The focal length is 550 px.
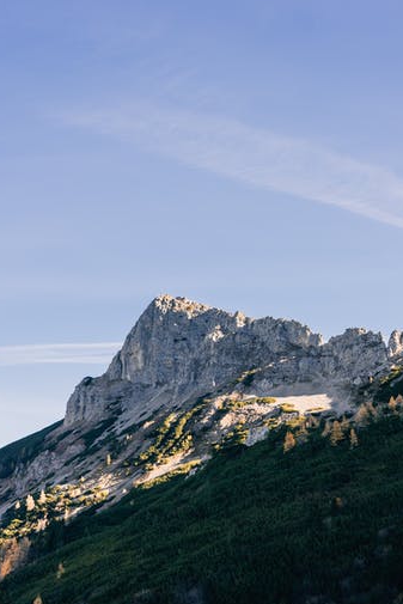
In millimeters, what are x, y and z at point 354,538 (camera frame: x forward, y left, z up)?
(51477, -14645, -22765)

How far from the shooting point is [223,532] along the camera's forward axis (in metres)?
70.0

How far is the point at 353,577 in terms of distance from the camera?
148 feet

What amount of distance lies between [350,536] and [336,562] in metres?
4.71

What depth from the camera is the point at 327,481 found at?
7405 cm

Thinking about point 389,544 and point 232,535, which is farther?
point 232,535

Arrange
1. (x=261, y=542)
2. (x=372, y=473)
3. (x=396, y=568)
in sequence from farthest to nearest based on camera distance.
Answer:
(x=372, y=473)
(x=261, y=542)
(x=396, y=568)

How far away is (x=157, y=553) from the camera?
7247 cm

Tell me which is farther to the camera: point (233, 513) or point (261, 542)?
point (233, 513)

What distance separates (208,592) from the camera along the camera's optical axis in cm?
5120

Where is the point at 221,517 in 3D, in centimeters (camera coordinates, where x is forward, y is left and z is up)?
(7854, -300, -3119)

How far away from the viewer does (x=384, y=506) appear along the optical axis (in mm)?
57053

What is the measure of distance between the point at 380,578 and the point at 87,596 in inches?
1481

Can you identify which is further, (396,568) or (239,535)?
(239,535)

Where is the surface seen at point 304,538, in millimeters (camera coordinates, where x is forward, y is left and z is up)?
(56192, -10709, -24738)

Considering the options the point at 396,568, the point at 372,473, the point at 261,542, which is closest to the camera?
the point at 396,568

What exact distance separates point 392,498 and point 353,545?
10098 mm

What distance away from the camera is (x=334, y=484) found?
2843 inches

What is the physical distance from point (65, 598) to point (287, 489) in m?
32.5

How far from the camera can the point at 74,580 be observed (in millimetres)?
74106

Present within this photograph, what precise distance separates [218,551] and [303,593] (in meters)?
17.3

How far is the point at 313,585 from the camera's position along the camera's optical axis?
152ft

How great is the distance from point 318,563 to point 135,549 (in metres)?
37.7
